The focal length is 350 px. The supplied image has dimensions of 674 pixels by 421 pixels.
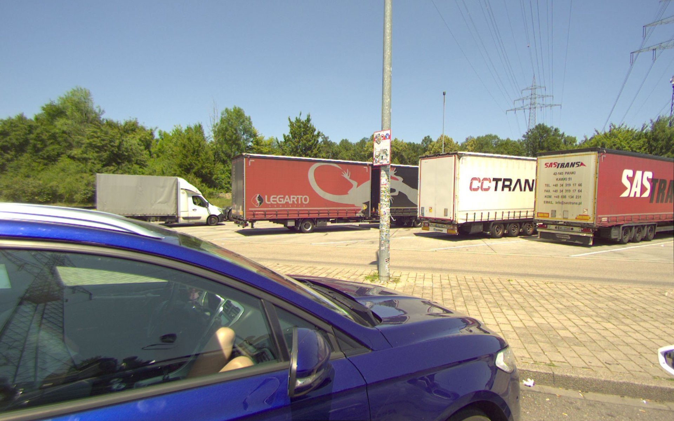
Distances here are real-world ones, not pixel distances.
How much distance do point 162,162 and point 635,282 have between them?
41412 millimetres

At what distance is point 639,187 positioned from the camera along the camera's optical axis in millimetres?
16467

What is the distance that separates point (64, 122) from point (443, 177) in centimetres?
5019

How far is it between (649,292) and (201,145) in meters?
40.1

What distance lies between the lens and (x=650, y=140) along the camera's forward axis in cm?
3594

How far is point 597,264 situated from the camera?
9767 millimetres

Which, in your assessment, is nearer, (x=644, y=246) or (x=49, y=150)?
(x=644, y=246)

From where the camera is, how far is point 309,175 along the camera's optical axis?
19034mm

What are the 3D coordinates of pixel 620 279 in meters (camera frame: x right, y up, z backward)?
(6.01, -1.38, -7.40)

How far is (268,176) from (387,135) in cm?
1239

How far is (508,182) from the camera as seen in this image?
17737 mm

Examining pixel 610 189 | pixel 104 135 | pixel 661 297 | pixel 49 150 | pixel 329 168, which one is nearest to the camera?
pixel 661 297

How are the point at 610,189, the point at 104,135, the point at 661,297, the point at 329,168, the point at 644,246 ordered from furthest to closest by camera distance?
the point at 104,135 > the point at 329,168 > the point at 610,189 > the point at 644,246 > the point at 661,297

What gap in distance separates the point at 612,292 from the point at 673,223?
19.0 metres

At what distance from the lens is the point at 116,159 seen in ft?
122

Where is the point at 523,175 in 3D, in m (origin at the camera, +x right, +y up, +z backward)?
(9.82, 1.91, -18.43)

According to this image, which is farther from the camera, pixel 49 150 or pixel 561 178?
pixel 49 150

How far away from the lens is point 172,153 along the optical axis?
4070cm

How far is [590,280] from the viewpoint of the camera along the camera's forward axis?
6.56 meters

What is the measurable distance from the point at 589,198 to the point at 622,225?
3.50 m

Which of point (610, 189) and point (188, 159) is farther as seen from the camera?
point (188, 159)

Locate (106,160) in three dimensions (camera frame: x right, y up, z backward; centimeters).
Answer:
(-2436, 531, -3616)

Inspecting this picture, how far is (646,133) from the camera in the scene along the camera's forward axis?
36.2 metres
